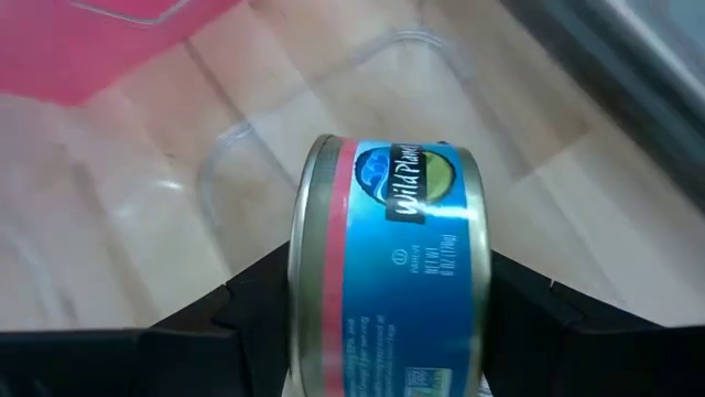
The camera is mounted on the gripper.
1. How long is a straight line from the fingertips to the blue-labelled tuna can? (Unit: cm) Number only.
3.2
